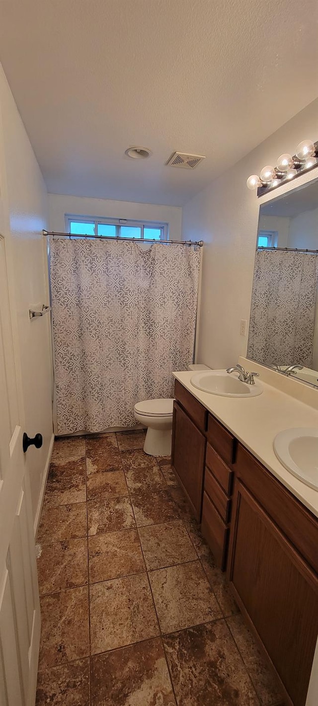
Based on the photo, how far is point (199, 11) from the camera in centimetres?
95

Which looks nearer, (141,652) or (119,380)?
(141,652)

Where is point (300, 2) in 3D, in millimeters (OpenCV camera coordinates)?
(445, -1104, 904)

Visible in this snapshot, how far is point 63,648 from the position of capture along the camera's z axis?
1119 millimetres

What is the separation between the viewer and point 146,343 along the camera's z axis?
108 inches

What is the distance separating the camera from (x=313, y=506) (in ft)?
2.52

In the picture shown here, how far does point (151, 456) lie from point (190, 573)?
1.05m

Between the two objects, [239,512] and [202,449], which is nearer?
[239,512]

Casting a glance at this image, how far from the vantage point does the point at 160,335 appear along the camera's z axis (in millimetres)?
2717

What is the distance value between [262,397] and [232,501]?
56 cm

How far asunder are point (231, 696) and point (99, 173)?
2.97 meters

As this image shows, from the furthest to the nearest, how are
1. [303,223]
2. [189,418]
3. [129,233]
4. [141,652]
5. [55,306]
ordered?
[129,233] → [55,306] → [189,418] → [303,223] → [141,652]

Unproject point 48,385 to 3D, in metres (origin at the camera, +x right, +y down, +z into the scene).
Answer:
(-0.91, 0.27, 2.38)

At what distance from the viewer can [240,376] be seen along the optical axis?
5.95ft

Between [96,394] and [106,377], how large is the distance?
0.18 metres

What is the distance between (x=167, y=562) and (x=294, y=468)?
3.31 feet

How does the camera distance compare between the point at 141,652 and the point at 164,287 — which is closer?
the point at 141,652

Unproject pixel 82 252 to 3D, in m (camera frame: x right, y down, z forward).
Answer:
(-0.64, -0.85, 2.42)

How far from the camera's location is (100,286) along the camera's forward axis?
2512 millimetres

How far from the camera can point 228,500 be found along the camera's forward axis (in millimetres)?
1254

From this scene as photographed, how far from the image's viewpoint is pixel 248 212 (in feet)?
6.18

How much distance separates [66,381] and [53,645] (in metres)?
1.76

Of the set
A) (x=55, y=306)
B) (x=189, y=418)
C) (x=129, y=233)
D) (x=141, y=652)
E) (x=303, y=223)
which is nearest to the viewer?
(x=141, y=652)
